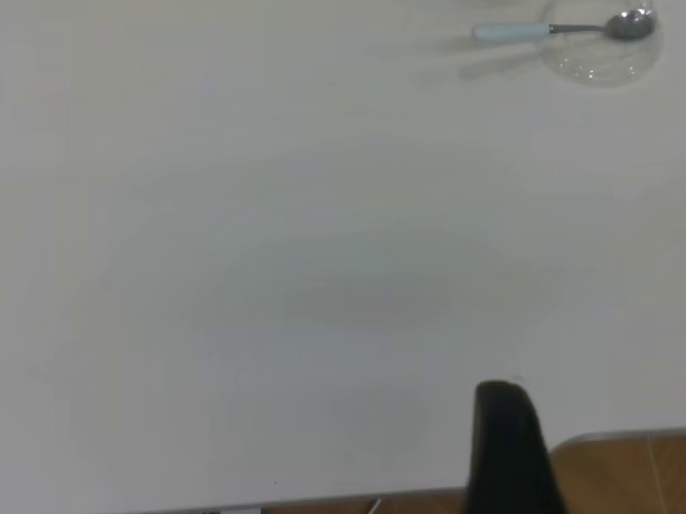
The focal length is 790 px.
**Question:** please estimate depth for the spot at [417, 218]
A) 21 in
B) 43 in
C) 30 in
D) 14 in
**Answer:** A

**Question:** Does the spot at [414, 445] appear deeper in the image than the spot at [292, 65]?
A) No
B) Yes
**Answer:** A

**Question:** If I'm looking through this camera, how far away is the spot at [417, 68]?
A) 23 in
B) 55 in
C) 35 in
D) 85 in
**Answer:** A

